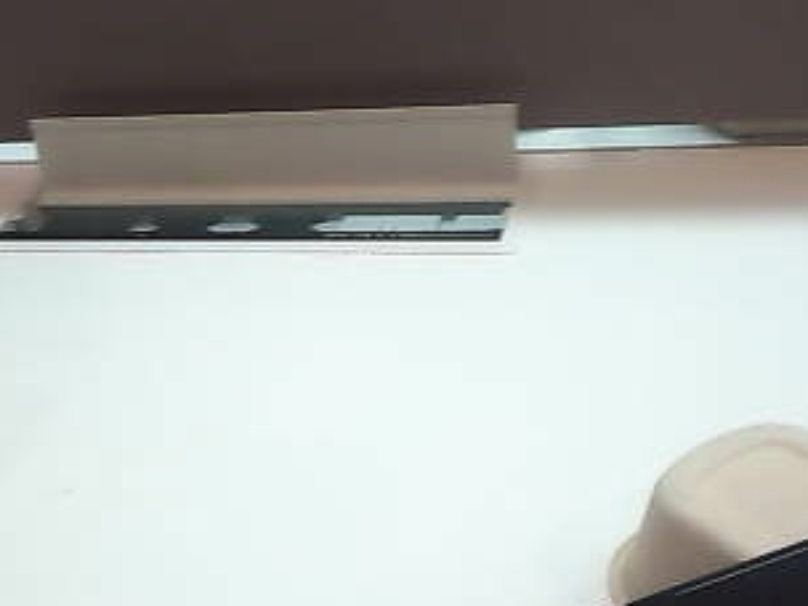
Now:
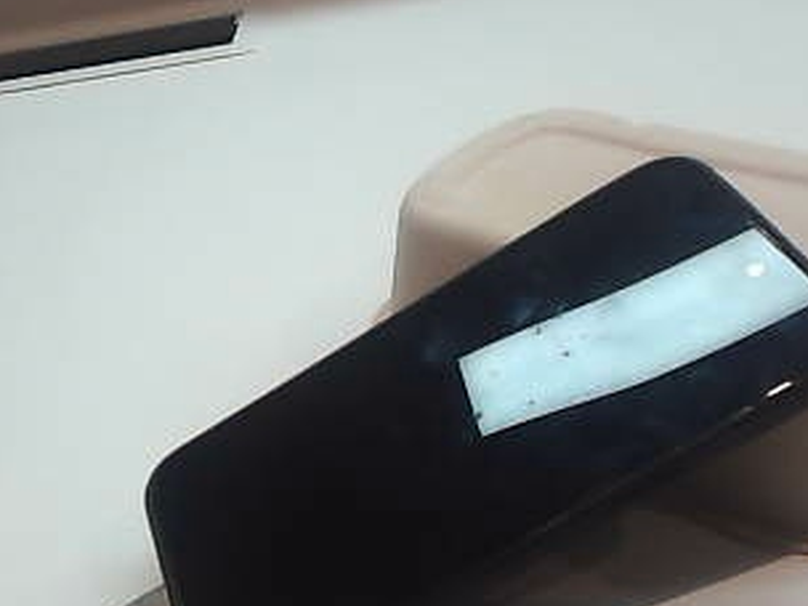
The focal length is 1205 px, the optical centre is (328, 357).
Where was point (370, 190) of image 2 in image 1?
[615, 424]
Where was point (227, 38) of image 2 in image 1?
[496, 234]
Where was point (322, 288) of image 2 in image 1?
[573, 514]
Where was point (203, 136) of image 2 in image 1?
[476, 337]
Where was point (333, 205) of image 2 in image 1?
[584, 433]
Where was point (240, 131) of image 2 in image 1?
[507, 338]
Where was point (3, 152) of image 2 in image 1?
[309, 317]
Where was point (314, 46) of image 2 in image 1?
[573, 258]
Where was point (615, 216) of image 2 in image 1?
out of view
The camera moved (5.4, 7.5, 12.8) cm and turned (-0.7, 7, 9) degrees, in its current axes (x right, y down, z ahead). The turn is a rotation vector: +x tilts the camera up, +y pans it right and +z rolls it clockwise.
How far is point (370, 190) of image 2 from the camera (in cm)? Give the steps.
In image 1: (615, 424)
Lens distortion: small
With the camera's turn undone = (615, 424) rotated by (0.7, -7, -9) degrees = (469, 375)
Disparity in y = 375 - 190 = 185 px
Pixels from centre = 375 - 357 = 18 px
Depth = (focal length * move down - pixels from centre * move ahead) / disparity = (1205 * 7.5 - 18 * 12.8) / 185 = (9037.5 - 230.4) / 185 = 8807.1 / 185 = 47.6 cm
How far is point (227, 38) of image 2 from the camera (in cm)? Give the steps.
In image 1: (496, 234)
Lens distortion: small
With the camera's turn undone = (496, 234) rotated by (0.7, -7, -9) degrees = (326, 207)
Disparity in y = 207 - 38 = 169 px
Pixels from centre = 207 - 357 = -150 px
Depth = (focal length * move down - pixels from centre * move ahead) / disparity = (1205 * 7.5 - (-150) * 12.8) / 169 = (9037.5 - (-1920)) / 169 = 10957.5 / 169 = 64.8 cm
